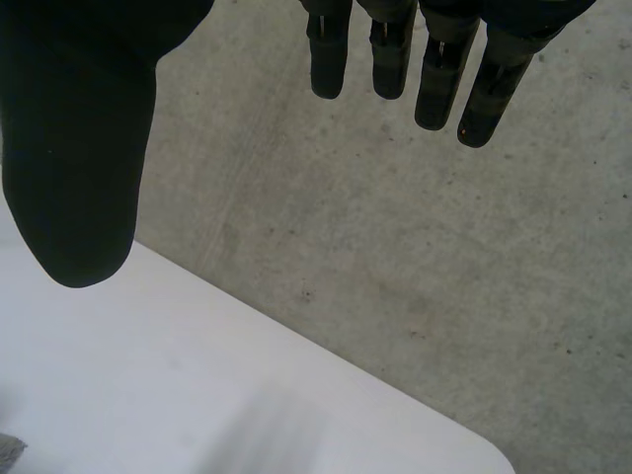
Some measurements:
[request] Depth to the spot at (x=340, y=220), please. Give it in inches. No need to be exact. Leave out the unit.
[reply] 27
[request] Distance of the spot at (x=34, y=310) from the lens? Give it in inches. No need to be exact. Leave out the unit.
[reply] 19
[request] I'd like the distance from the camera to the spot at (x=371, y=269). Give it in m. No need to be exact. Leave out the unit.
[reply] 0.69
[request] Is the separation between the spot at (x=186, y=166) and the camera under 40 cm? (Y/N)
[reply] N.
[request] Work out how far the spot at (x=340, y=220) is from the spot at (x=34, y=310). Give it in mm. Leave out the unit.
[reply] 463
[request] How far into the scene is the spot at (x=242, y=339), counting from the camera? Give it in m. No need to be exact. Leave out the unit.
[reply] 0.63
